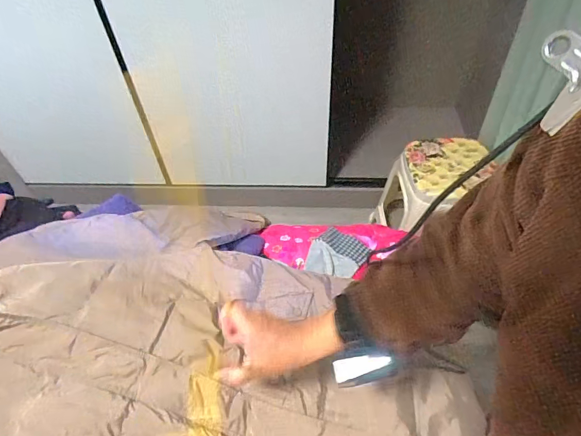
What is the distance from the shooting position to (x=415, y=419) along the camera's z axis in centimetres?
60.6

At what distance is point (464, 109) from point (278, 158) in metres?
0.885

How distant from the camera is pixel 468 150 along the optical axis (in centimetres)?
124.5

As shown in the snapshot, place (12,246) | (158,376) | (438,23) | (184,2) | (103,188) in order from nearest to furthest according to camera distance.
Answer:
(158,376)
(12,246)
(184,2)
(438,23)
(103,188)

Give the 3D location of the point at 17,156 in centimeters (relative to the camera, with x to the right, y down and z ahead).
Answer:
(-116.8, -26.4, 161.4)

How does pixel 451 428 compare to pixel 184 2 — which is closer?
pixel 451 428

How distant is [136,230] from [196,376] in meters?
0.328

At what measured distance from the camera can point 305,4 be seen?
110.0 cm

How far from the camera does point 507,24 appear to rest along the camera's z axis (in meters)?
1.511

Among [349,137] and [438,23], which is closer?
[438,23]

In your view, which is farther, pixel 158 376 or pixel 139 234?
pixel 139 234

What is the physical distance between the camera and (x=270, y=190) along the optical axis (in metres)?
1.698

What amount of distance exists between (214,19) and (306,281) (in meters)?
0.918

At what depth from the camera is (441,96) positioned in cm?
165.5

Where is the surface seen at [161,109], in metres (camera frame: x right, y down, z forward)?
(-0.465, -0.391, 1.362)

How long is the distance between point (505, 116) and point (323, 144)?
28.96 inches

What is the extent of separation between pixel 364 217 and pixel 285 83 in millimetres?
684

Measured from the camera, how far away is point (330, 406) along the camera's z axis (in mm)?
607

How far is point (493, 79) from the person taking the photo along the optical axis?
1.698m

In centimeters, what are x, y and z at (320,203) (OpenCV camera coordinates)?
(13.4, -6.7, 171.4)

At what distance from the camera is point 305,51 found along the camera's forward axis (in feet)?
4.252

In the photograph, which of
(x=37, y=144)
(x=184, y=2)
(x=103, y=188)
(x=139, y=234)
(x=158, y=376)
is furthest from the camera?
(x=103, y=188)

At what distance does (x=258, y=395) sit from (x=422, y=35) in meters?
1.268
